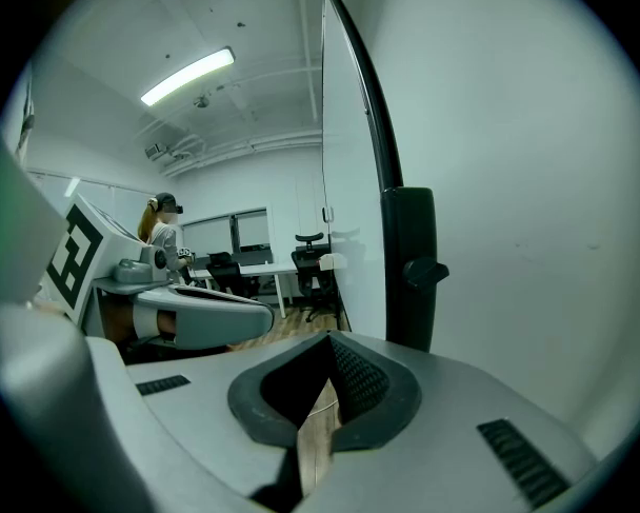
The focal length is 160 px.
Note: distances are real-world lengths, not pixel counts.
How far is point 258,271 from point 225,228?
4.614 ft

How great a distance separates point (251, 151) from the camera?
2489 mm

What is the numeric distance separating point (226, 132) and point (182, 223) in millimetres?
2178

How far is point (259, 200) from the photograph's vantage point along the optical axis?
279.9 centimetres

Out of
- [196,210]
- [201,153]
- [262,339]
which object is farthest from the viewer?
[196,210]

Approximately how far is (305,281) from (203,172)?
3.200m

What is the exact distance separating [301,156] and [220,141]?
73.42 inches

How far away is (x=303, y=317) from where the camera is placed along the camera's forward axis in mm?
2292

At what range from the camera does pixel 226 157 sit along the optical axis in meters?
2.500

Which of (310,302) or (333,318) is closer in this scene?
(333,318)

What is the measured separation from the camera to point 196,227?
298.6 cm

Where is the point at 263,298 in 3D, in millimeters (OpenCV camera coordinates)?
(-1130, 844, 3074)

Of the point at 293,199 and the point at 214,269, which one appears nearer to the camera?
the point at 214,269

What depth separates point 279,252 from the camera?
9.388ft

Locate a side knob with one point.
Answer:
(411,265)

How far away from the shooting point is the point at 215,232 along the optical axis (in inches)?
117.56

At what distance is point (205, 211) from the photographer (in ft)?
9.446

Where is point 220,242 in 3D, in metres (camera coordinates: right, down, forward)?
(-2.051, -0.271, 3.009)
